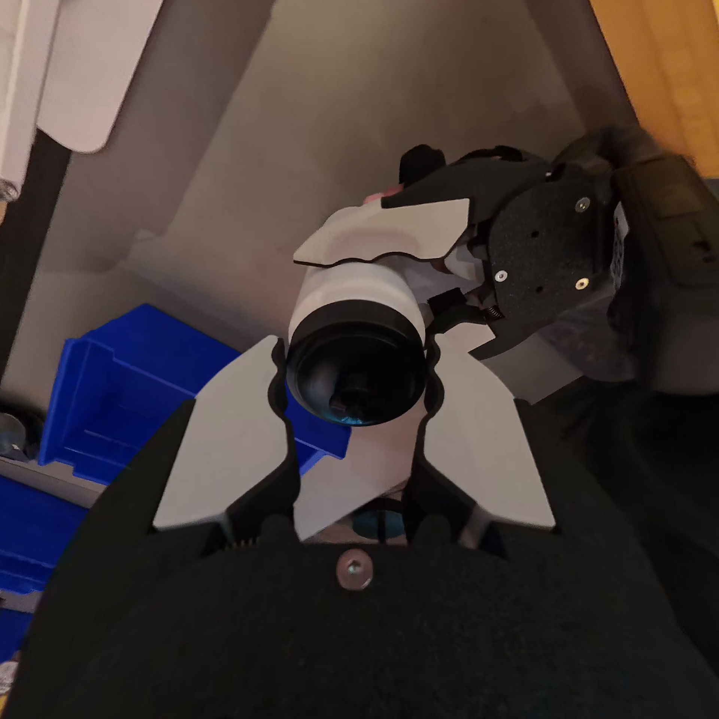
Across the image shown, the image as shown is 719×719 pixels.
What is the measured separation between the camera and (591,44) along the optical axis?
22.5 centimetres

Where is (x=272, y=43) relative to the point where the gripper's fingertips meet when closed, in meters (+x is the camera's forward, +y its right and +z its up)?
(0.079, -0.063, 0.223)

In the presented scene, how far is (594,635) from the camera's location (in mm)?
43

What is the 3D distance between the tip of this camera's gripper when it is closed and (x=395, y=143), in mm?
213

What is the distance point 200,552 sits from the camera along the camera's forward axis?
0.179 ft

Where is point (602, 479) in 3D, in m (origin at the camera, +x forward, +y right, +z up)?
(0.435, 0.351, -0.173)

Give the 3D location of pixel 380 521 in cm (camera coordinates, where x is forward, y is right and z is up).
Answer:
(180.6, 12.7, -97.0)

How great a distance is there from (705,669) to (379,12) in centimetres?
61.7

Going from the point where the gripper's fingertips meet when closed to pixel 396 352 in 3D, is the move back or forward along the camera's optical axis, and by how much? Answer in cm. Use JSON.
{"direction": "back", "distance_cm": 2.2}

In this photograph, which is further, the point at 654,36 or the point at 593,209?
the point at 654,36

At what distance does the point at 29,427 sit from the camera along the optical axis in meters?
0.420

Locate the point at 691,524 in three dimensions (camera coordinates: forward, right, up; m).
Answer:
(0.355, 0.391, -0.194)

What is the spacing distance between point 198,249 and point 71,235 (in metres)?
0.121

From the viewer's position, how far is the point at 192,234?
0.299m

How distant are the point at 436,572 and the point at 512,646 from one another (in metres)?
0.012

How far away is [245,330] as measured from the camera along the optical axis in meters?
0.364

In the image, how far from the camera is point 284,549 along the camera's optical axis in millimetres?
52

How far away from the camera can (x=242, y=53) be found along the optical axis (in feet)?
0.739

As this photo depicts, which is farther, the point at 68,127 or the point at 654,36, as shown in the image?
the point at 68,127

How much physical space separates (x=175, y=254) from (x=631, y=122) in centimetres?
43.1

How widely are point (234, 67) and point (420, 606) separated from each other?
13.19 inches

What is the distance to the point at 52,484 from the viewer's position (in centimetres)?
55.4

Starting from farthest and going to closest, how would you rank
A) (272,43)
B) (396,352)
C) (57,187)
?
1. (57,187)
2. (272,43)
3. (396,352)

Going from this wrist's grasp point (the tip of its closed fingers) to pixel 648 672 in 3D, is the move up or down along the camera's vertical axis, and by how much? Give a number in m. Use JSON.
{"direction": "down", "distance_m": 0.053}

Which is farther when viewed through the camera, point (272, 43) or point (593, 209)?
point (272, 43)

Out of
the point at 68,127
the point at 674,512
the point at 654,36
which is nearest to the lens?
the point at 654,36

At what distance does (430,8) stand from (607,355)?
1.260ft
